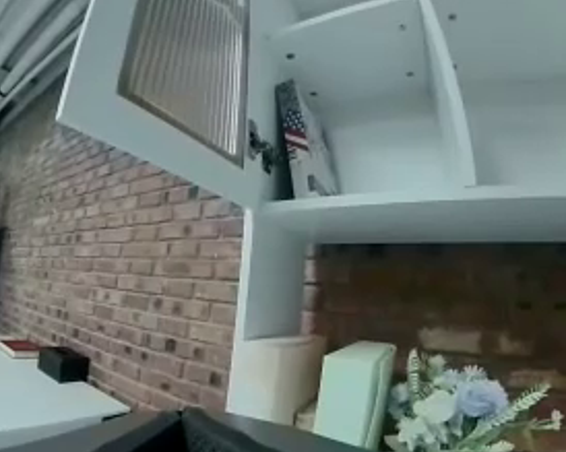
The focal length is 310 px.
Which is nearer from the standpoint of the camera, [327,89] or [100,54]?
[100,54]

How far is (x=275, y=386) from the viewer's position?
1.208 ft

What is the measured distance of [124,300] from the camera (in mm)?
933

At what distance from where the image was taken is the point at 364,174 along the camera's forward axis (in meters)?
0.65

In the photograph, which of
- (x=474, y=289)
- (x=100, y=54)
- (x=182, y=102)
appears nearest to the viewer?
(x=100, y=54)

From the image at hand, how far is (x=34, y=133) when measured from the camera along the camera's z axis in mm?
1651

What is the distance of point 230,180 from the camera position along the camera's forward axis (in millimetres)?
400

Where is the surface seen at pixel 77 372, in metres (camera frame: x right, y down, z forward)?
(-0.719, 0.538, 0.890)

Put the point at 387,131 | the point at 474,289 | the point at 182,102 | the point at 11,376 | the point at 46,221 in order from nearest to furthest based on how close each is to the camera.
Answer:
the point at 182,102, the point at 474,289, the point at 387,131, the point at 11,376, the point at 46,221

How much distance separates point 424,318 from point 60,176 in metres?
1.62

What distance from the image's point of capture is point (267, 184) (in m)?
0.49

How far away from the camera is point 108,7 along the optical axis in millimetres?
237

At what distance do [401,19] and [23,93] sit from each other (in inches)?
110.62

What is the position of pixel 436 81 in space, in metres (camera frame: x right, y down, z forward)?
(0.239, -0.215, 0.463)

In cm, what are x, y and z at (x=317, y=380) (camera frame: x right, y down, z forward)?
(6.5, 25.0, 49.1)

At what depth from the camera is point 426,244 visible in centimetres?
63.7

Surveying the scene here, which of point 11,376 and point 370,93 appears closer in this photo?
point 370,93

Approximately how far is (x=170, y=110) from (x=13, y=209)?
2.03m

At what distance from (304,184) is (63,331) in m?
1.20

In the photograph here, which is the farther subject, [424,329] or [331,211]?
[424,329]

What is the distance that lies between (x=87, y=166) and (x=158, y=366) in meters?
0.96

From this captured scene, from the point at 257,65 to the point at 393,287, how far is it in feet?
1.60

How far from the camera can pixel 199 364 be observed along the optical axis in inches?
30.31
